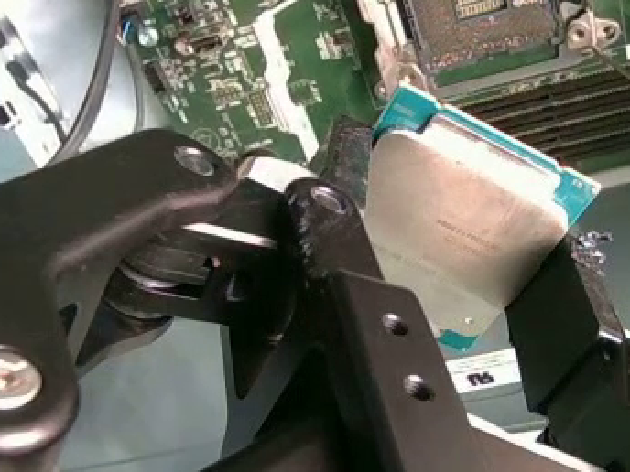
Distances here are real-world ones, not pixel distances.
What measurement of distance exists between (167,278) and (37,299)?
0.116 feet

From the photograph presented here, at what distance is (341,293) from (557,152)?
0.251 metres

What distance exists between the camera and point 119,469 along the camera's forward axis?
0.264 m

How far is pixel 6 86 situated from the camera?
248mm

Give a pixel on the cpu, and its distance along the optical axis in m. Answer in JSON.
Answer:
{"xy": [475, 227], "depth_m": 0.141}

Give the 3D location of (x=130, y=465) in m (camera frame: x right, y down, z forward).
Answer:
(-0.064, 0.081, 0.263)

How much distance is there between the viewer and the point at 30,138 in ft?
0.830

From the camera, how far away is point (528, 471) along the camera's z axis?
8.2cm

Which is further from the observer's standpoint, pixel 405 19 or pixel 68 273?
pixel 405 19

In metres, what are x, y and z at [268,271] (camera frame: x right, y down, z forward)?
(-0.007, 0.006, 0.113)

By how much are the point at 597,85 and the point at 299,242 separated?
0.765 ft

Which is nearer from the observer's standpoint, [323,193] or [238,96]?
[323,193]

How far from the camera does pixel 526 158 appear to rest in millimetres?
137

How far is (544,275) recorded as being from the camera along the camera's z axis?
0.463 ft

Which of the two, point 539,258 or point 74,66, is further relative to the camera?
point 74,66

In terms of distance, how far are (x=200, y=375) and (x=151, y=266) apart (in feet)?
0.655

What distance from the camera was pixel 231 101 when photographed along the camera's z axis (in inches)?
12.70

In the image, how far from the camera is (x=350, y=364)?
0.081 m
